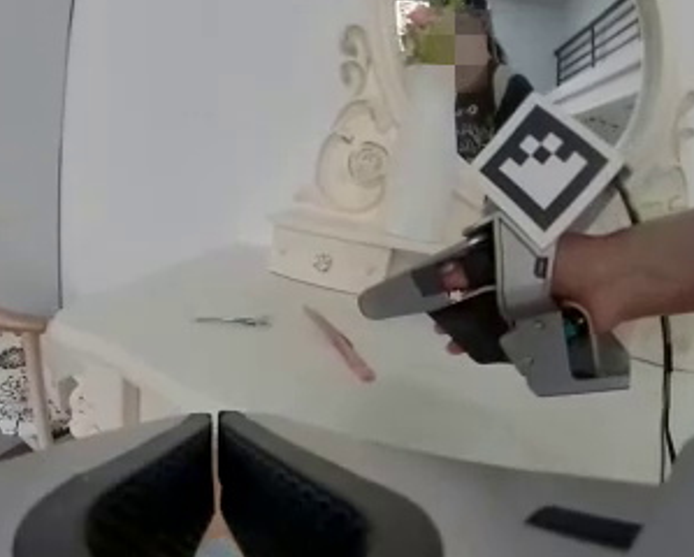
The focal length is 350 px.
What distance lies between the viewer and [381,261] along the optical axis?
50.7 cm

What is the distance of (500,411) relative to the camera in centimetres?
31.6

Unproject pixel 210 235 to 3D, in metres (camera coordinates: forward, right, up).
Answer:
(0.675, -0.275, 0.088)

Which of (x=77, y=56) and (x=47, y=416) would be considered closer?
(x=47, y=416)

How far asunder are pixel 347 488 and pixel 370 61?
1.996 feet

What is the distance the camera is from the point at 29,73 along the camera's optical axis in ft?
1.680

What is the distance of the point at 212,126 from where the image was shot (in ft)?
2.022

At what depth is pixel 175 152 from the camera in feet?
2.099

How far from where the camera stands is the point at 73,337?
25.5 cm

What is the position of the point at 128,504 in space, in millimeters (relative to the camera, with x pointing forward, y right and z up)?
(60, -44, -53)

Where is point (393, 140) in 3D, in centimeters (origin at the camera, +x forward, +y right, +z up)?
(55.6, 8.1, 21.6)

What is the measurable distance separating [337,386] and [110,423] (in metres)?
0.245

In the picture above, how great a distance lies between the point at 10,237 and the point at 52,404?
18.03 inches

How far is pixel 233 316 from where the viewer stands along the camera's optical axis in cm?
36.6

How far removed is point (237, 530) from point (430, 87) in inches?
20.34

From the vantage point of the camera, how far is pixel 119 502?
0.057 m

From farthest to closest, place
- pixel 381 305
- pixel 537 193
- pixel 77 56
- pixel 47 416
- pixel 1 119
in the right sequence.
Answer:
pixel 77 56 → pixel 1 119 → pixel 47 416 → pixel 381 305 → pixel 537 193

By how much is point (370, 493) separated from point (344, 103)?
602 mm

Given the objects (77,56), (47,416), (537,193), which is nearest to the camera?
(537,193)

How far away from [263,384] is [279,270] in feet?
0.901

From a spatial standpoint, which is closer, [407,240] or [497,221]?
[497,221]

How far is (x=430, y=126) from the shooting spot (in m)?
0.476
